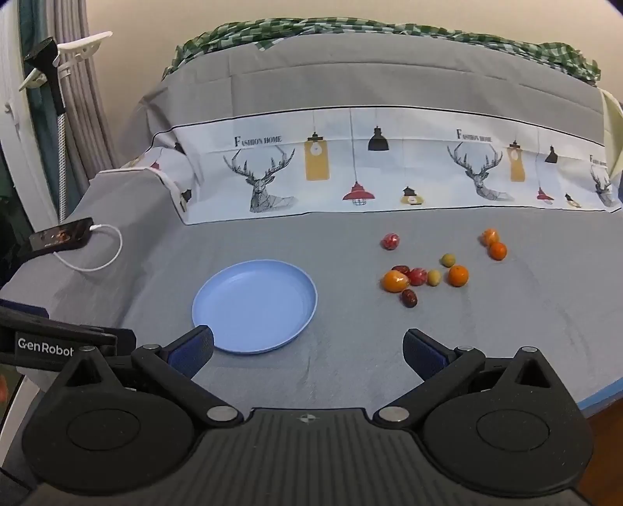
> Which direction, right or left from the camera's perspective, does the phone travel if someone pushes it directly toward the large orange at (457, 274)?
right
> Suppose the large orange at (457, 274) gets towed away from the phone. Which side of the large orange at (457, 274) is at the front, left or right?
right
